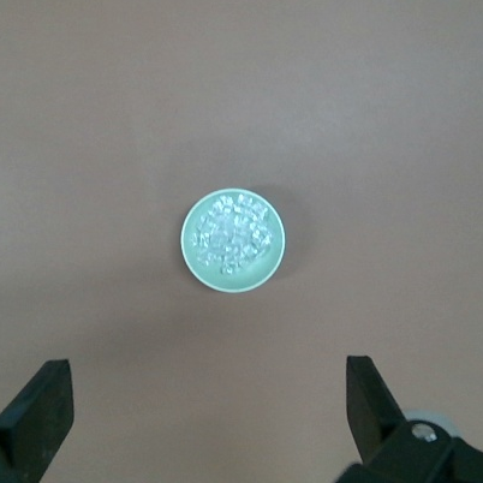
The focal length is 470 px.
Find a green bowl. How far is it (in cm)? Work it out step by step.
Pixel: (255, 275)
Opposite edges: (180, 240), (284, 240)
Size in pixels = 284 - 180 = 104 px
True size ≈ 13.5 cm
Distance = focal length * true size / size in pixels = 470 * 13.5 / 104 = 61.0 cm
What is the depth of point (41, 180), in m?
0.65
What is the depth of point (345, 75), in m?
0.64
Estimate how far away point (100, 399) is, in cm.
66.7
